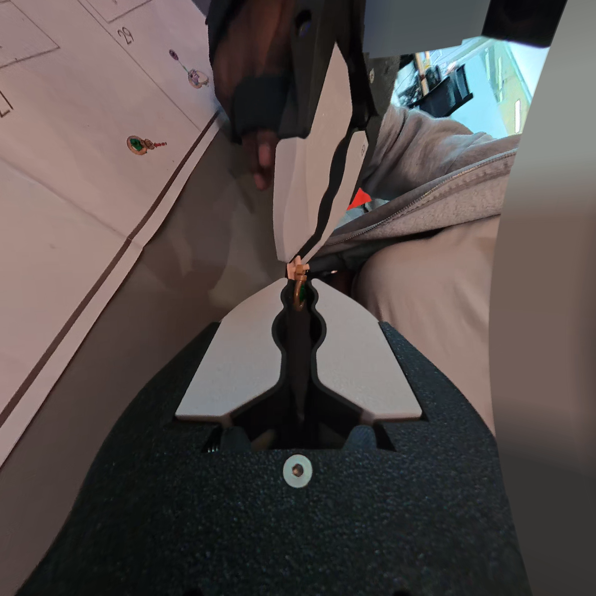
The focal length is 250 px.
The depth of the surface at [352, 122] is 5.8in.
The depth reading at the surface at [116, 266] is 4.5in.
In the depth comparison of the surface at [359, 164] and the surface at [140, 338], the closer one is the surface at [140, 338].
